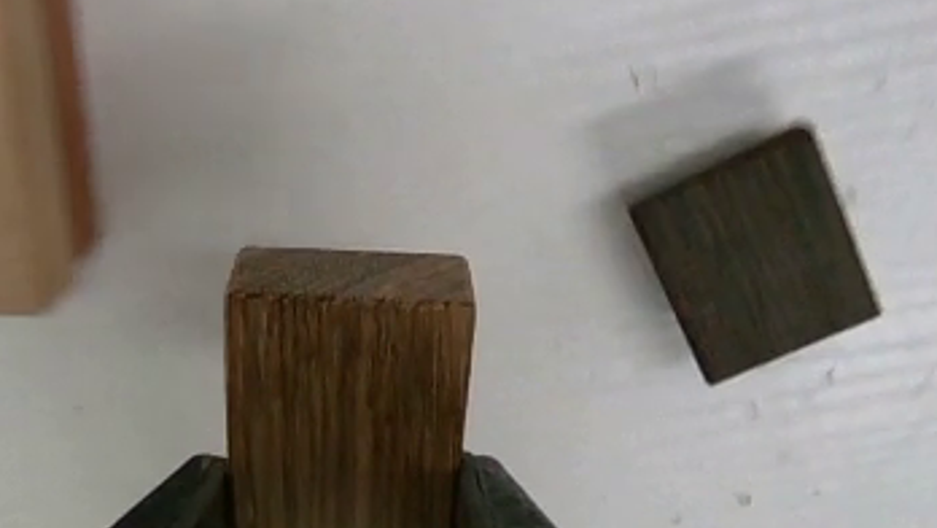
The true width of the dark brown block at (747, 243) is 0.029 metres.
